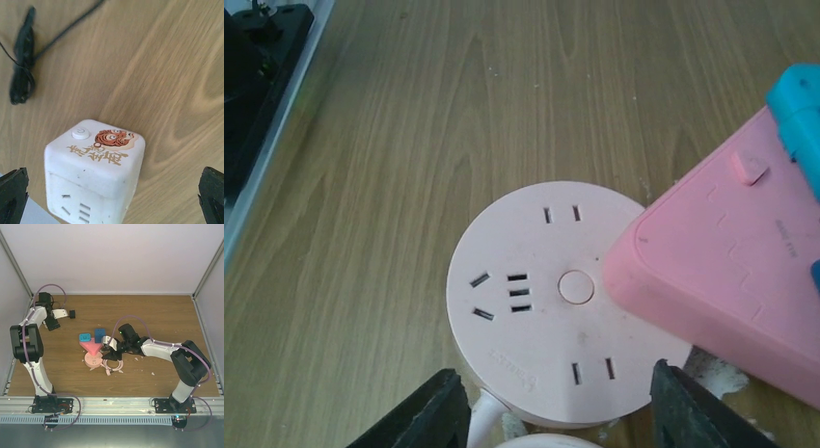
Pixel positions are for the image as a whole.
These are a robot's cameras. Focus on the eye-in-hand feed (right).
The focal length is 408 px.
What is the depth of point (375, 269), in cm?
21.9
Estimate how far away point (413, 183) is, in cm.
24.6
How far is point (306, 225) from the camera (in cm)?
23.8
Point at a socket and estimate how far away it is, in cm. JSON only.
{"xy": [732, 296], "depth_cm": 13.6}
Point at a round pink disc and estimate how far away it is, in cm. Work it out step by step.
Location: (540, 323)
Endpoints: (519, 190), (601, 422)
Size in pixels = sqrt((601 - 519)^2 + (422 - 190)^2) = 246 px
True size: about 9.7 cm
Depth = focal length * true size / size in pixels = 408 * 9.7 / 246 = 16.1 cm
